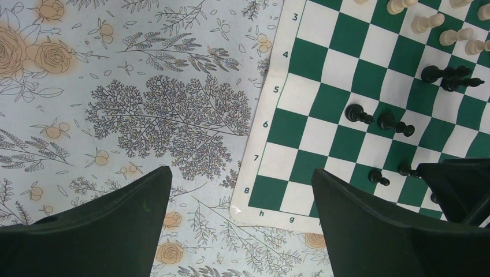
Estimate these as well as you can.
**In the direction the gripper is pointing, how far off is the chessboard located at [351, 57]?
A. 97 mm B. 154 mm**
B. 154 mm

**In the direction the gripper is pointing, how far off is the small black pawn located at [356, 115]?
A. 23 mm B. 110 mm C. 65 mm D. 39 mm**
B. 110 mm

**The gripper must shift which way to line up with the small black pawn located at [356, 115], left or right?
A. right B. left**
A. right

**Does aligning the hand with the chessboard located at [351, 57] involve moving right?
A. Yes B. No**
A. Yes

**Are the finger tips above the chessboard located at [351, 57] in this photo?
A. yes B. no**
B. no

